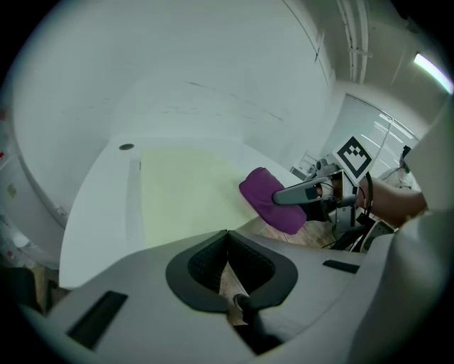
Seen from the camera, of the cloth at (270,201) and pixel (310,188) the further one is the cloth at (270,201).
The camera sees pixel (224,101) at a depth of 60 cm.
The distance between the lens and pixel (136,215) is 18 cm.
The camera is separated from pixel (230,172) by 28 cm.
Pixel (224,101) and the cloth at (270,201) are 69 cm apart.
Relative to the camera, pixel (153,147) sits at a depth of 41 cm.
